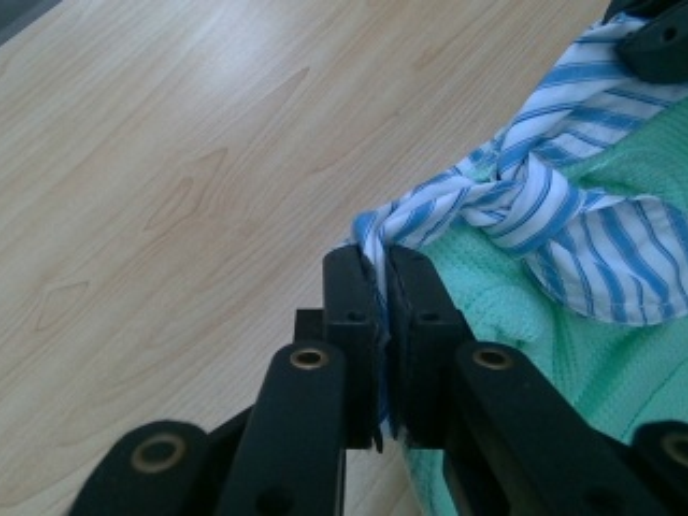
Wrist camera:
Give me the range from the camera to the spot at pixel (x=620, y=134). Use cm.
Approximately 11.2 cm.
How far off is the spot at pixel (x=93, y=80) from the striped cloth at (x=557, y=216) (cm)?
roughly 28.4 cm
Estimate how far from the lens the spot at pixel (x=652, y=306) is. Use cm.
Its depth is about 11.8 cm.
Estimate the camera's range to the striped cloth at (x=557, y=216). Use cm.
The striped cloth at (x=557, y=216) sits about 9.9 cm away.
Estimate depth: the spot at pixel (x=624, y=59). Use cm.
I'd estimate 10.1 cm.
